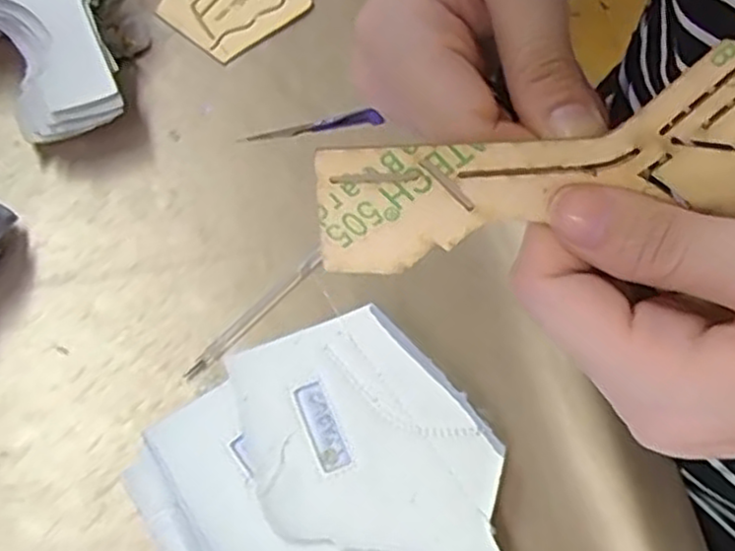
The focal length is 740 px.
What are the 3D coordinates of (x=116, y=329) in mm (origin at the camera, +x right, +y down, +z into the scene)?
(-109, 22, 348)

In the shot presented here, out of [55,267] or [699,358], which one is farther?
[55,267]

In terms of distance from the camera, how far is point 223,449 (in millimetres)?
296

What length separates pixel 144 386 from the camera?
0.335 meters

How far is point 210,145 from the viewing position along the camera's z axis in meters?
0.400

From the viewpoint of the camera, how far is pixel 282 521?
0.924ft

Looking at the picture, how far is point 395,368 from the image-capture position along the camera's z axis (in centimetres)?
31.0

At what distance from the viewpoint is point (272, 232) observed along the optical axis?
371 mm

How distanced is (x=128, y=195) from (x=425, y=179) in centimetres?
25.3

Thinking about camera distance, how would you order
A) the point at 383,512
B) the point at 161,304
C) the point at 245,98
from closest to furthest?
the point at 383,512
the point at 161,304
the point at 245,98

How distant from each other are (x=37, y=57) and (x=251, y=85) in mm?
106

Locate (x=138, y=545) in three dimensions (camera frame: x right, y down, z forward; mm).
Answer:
(-84, 100, 305)

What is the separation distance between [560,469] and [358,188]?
19.3 cm

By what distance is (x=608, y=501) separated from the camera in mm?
306

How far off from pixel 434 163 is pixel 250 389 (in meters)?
0.165

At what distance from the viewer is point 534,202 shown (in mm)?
171

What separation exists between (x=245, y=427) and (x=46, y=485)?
0.273 feet

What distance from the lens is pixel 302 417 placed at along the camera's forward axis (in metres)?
0.300

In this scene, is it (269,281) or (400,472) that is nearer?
(400,472)

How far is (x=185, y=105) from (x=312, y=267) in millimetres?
126

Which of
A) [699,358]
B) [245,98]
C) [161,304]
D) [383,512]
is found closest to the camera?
[699,358]

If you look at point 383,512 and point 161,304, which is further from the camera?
point 161,304

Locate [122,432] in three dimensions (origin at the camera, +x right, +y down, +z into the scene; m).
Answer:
(-0.098, 0.062, 0.326)
